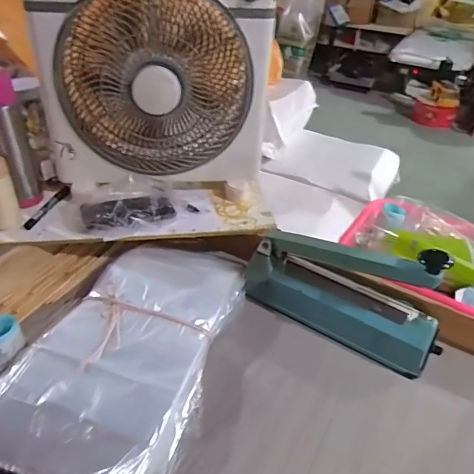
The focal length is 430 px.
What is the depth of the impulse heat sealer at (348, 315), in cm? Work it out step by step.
Opposite edges: (245, 294), (436, 319)
True span ≈ 29.7 cm
Apparent span = √((436 - 245)² + (319 - 294)²) = 193 px
Distance from the camera = focal length × true span / apparent span = 430 × 29.7 / 193 = 66.2 cm
